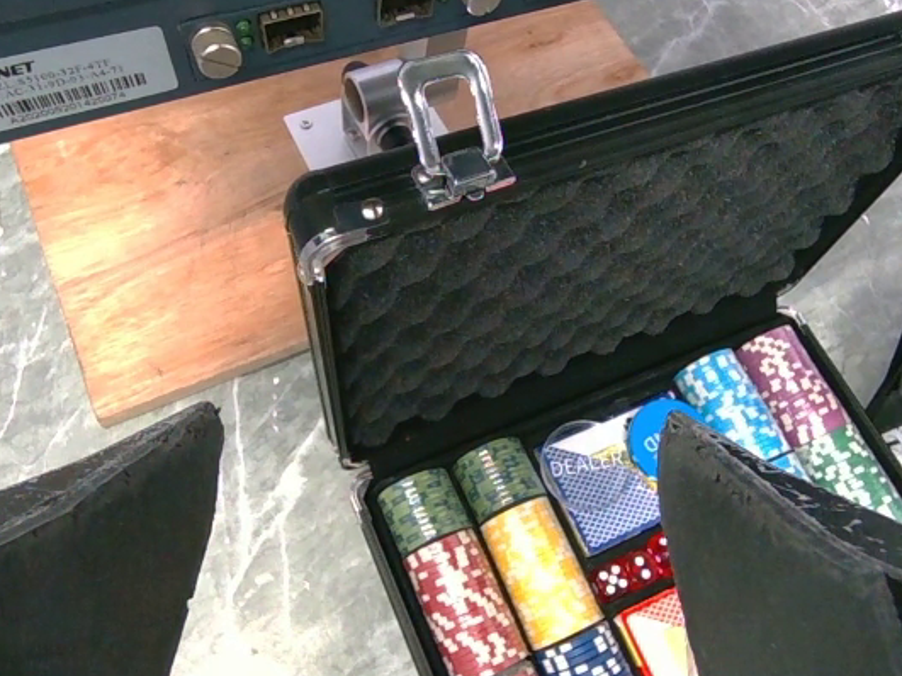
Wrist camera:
If the gripper moves 6 inches in the direction it points, is it still short of the wooden board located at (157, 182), or not?
A) Yes
B) No
-> A
How much do the fingers need to go left or right to get in line with the wooden board?
A) 7.9 inches left
B) 7.9 inches right
-> A
